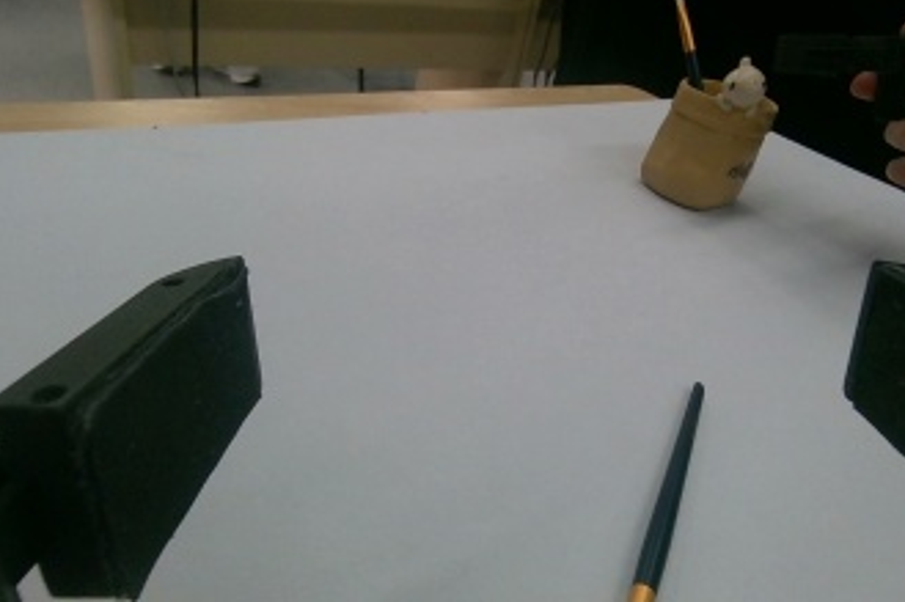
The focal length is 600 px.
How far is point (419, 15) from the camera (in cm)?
173.0
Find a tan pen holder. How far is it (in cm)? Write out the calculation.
Location: (711, 138)
Edges: (680, 204), (722, 109)
Span in pixels = √((722 - 680)² + (204 - 109)²) = 104 px
Actual span ≈ 7.1 cm
Distance = focal length · actual span / span in pixels = 600 · 7.1 / 104 = 41.0 cm
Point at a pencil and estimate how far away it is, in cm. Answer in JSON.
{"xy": [658, 540], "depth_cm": 19.0}
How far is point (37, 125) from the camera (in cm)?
37.6
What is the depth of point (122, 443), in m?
0.061
